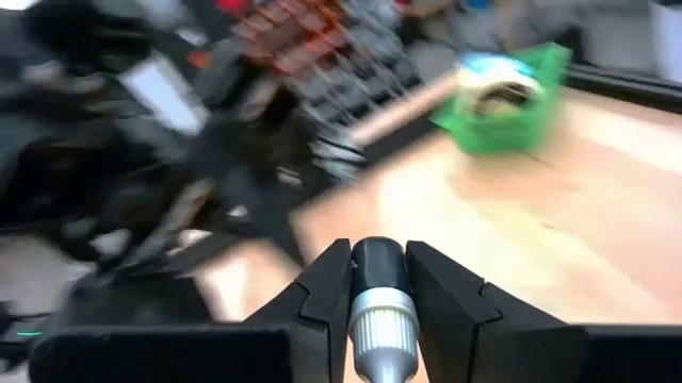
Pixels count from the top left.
[INFO] pixel (x=429, y=188) depth value (meters): 0.425
[INFO] closer to viewer the small cylinder at (x=379, y=293) vs pixel (x=383, y=100): small cylinder at (x=379, y=293)
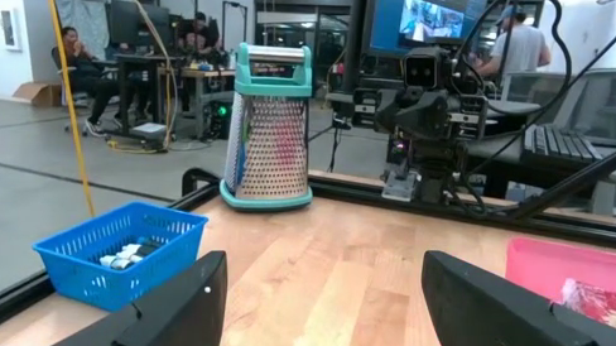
[INFO] pixel (x=160, y=154) depth value (meters): 4.062
[INFO] closer to viewer pixel (x=250, y=20) vs the tray at (x=548, y=262): tray at (x=548, y=262)
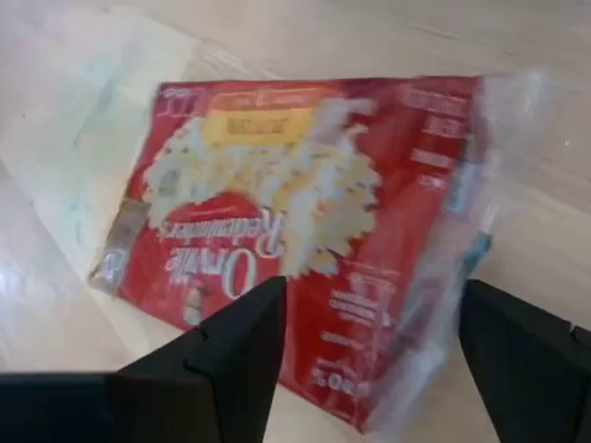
[INFO] the popcorn bag at (x=304, y=234) depth value (meters): 0.123
[INFO] closer to viewer pixel (x=269, y=345) vs pixel (x=9, y=75): pixel (x=269, y=345)
